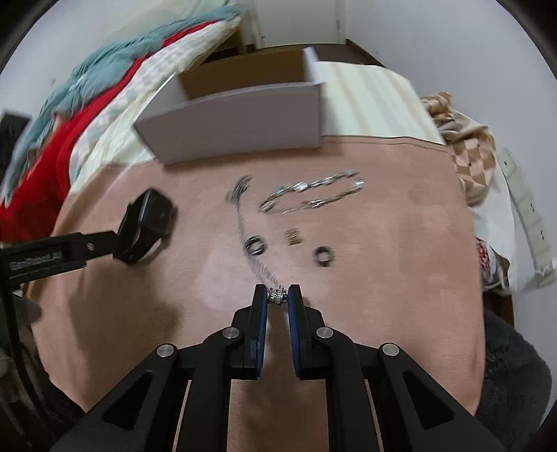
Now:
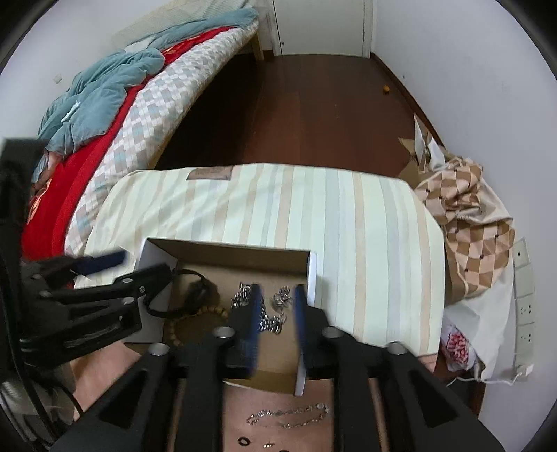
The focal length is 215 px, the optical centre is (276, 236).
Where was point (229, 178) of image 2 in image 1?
hidden
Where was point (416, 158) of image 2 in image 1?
hidden
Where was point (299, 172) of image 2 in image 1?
hidden
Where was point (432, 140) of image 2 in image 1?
hidden
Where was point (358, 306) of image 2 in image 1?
[353, 105]
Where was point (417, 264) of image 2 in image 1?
[394, 91]
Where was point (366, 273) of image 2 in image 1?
[352, 92]
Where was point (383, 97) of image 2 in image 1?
hidden
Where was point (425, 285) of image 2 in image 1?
[406, 101]
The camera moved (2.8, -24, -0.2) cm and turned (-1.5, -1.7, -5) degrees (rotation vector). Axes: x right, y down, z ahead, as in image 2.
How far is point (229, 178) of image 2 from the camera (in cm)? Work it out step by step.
Same point in image 1: hidden, so can't triangulate
Depth ≈ 30.8 cm
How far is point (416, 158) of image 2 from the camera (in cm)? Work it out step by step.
Same point in image 1: hidden, so can't triangulate
Depth ≈ 59.6 cm
